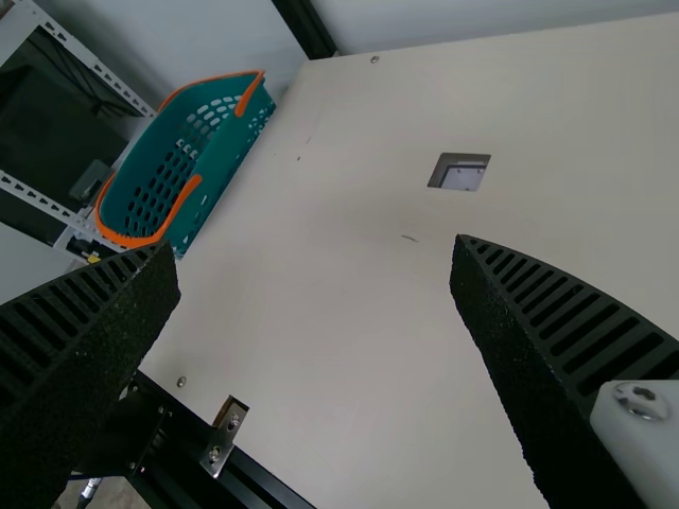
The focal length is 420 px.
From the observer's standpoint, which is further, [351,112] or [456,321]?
[351,112]

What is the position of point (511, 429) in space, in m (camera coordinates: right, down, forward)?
(0.139, 0.142, 0.334)

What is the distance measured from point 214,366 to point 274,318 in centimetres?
10.0

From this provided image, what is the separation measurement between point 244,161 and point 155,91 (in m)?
0.80

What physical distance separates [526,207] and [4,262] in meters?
2.00

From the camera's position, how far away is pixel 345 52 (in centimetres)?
76.6

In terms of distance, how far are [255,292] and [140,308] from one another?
0.46 metres

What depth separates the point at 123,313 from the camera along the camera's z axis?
3.60 inches

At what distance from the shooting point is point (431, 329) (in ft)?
1.33

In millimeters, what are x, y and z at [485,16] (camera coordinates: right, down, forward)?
(205, -337, 584)

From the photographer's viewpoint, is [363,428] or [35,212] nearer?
[363,428]

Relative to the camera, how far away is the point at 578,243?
37.5 centimetres

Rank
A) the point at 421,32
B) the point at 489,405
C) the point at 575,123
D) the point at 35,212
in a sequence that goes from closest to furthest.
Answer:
1. the point at 489,405
2. the point at 575,123
3. the point at 421,32
4. the point at 35,212

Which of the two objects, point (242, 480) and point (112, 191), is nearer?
point (242, 480)

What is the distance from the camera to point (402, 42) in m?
0.69

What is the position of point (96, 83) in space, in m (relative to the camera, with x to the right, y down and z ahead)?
(-0.698, -0.488, 1.176)

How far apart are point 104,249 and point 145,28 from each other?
699mm

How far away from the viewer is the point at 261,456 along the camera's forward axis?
43.2 cm

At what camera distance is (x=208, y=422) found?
0.48 m

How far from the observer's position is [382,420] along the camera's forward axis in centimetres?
38.8

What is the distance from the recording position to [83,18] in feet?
3.58

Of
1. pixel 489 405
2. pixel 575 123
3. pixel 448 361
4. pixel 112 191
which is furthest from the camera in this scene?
pixel 112 191

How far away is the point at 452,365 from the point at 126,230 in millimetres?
684
